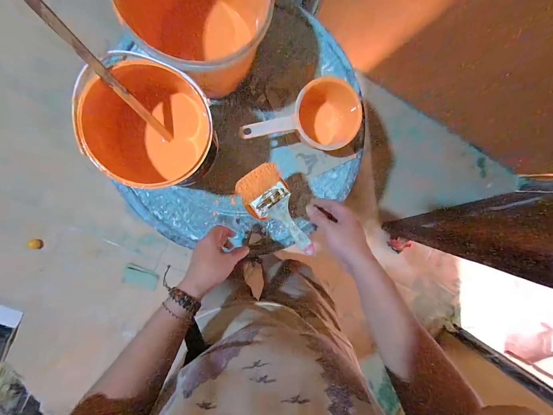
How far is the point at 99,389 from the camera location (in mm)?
285

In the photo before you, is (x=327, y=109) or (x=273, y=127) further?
(x=327, y=109)

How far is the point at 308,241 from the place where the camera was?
46.0cm

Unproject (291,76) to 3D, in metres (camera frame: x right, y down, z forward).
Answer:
(0.032, -0.291, 0.569)

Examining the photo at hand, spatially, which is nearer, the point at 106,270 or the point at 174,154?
the point at 174,154

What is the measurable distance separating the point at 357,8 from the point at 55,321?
1.659 meters

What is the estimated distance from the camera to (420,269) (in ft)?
4.239

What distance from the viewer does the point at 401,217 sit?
1.270m

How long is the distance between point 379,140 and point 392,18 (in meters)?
0.493

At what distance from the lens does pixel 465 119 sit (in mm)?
1038

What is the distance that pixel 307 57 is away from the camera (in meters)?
0.569

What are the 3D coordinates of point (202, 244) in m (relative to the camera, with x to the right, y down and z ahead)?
(-0.115, 0.058, 0.400)

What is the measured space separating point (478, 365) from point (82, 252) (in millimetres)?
1797

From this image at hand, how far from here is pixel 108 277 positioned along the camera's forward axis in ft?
3.541

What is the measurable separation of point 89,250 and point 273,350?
1074 millimetres

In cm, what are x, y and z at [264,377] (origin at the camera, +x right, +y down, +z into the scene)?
(-1.2, 17.6, 26.5)

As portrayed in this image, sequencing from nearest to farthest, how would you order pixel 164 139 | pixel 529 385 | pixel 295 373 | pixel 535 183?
pixel 295 373 < pixel 164 139 < pixel 535 183 < pixel 529 385

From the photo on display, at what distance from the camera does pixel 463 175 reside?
1.157 m

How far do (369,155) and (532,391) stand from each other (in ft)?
3.815

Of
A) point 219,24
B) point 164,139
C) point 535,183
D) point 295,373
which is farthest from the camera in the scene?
point 535,183

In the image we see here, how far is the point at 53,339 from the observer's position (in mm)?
1000

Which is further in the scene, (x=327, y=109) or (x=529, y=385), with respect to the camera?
(x=529, y=385)

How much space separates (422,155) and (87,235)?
1529 mm
